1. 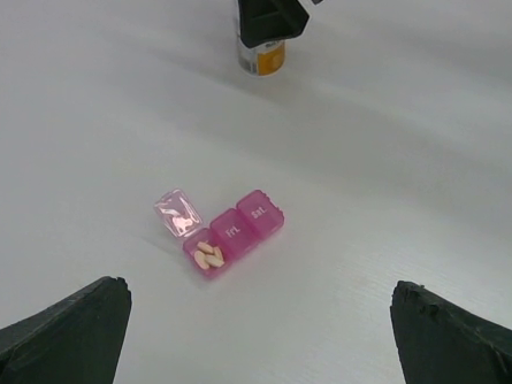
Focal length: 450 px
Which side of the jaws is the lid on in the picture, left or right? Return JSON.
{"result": "left"}
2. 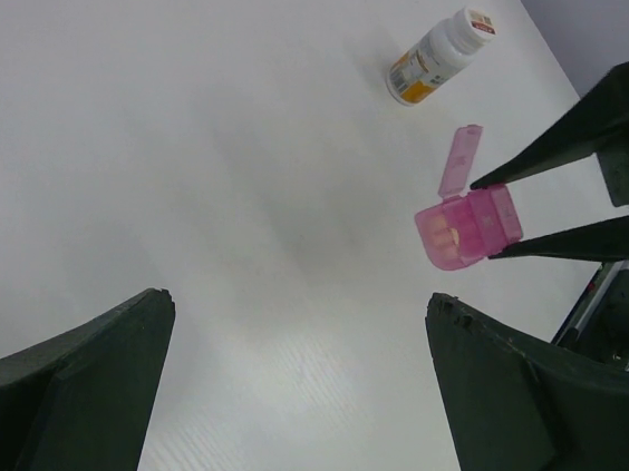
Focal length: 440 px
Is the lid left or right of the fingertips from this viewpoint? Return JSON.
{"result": "right"}
